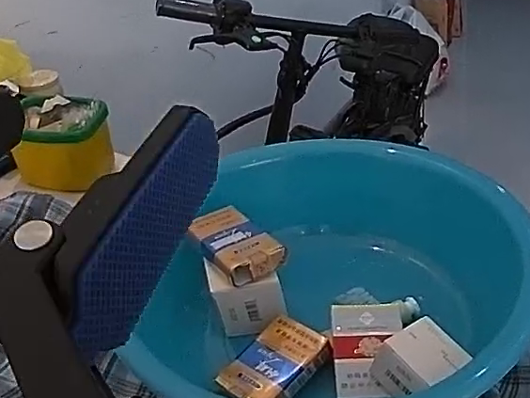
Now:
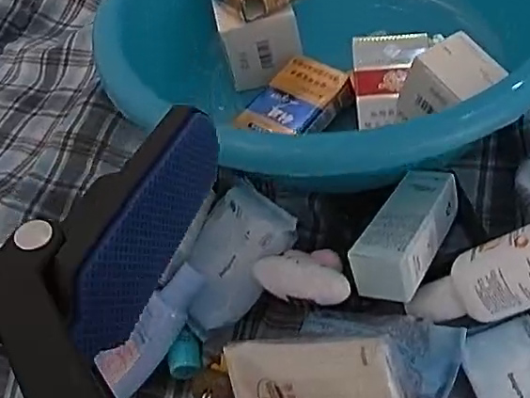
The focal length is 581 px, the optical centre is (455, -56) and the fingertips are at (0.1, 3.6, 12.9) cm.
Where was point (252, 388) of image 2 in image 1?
out of view
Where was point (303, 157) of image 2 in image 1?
out of view
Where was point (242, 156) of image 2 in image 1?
out of view
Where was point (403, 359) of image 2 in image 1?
out of view
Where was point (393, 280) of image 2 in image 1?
out of view
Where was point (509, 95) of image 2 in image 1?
[471, 381]
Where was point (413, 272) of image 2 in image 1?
out of view
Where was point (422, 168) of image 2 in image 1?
out of view
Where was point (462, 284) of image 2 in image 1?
out of view
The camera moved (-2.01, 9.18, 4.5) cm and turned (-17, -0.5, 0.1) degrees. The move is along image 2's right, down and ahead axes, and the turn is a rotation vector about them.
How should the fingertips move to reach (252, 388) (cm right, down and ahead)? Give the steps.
In image 1: out of view, so can't triangulate
Estimated depth ≈ 18.4 cm
Right of the camera ≈ -8.8 cm
Down from the camera ≈ 19.1 cm
Offset = (right, down, depth) - fingertips = (-8.8, 19.1, 18.4) - (0.1, 3.6, 12.9) = (-8.9, 15.5, 5.5) cm
Would closing now pinch that exact spot? no
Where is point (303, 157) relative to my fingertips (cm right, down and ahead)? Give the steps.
In image 1: out of view, so can't triangulate
Estimated depth ≈ 24.2 cm
Right of the camera ≈ -6.8 cm
Down from the camera ≈ 9.5 cm
Offset = (right, down, depth) - fingertips = (-6.8, 9.5, 24.2) - (0.1, 3.6, 12.9) = (-6.9, 5.9, 11.3) cm
Would closing now pinch that exact spot? no
